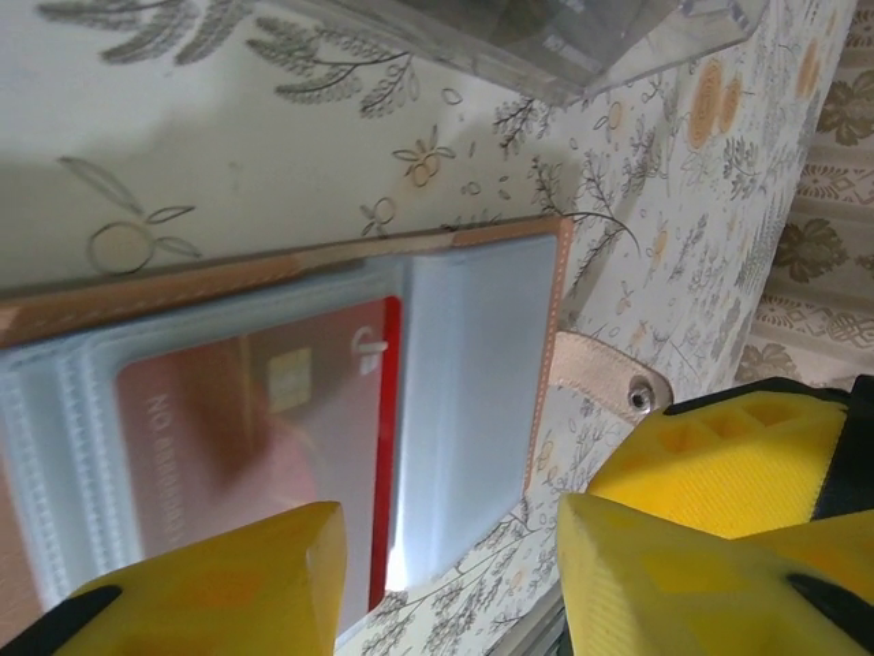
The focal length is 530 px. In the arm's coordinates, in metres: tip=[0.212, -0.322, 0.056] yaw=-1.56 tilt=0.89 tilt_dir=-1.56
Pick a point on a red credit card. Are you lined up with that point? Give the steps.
Red credit card: pixel (261, 438)
Going straight down, the gripper lands at: (342, 457)
Gap right in the image ≈ -0.017 m
Gap up in the image ≈ 0.015 m
Image right, in the arm's axes = (cos(yaw), sin(yaw)) = (cos(-1.56), sin(-1.56)) = (0.011, -1.000)
Image up, in the arm's axes = (-sin(yaw), cos(yaw)) = (1.000, 0.011)
Move = gap right × image right + gap up × image up = -0.017 × (0.011, -1.000) + 0.015 × (1.000, 0.011) = (0.015, 0.017) m
Goal = tip + move = (0.212, -0.322) + (0.015, 0.017) = (0.227, -0.305) m
Distance to move = √(0.015² + 0.017²) = 0.023 m
Lined up (within 0.02 m)? 0.023 ≥ 0.02, so no
